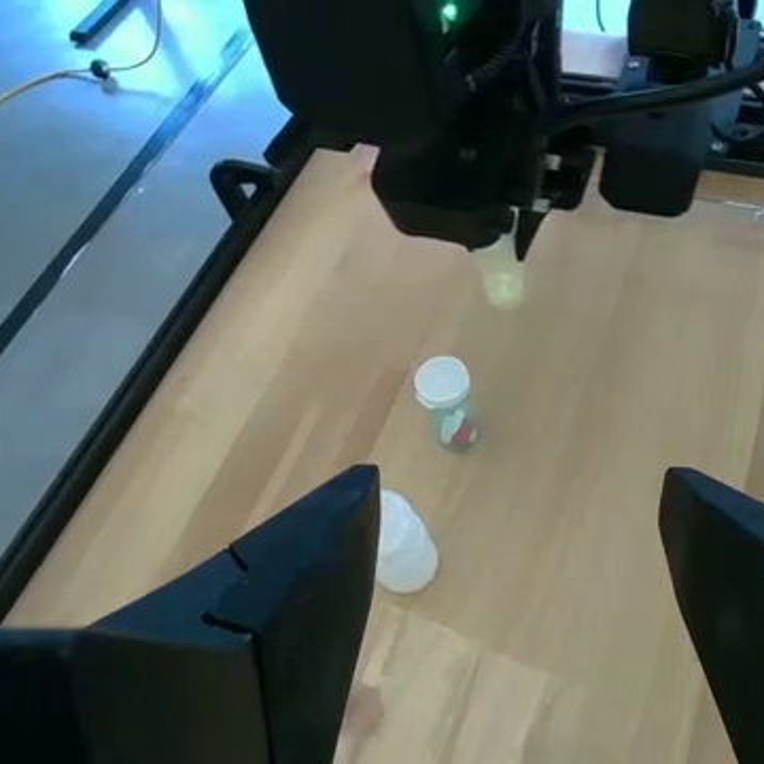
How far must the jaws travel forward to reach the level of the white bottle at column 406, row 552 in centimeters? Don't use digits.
seventeen centimetres
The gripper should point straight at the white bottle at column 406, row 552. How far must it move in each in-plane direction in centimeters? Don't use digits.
three centimetres left, twelve centimetres down
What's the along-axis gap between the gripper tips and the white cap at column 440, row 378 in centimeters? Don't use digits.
twenty-two centimetres
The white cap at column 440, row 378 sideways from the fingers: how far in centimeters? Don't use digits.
two centimetres left
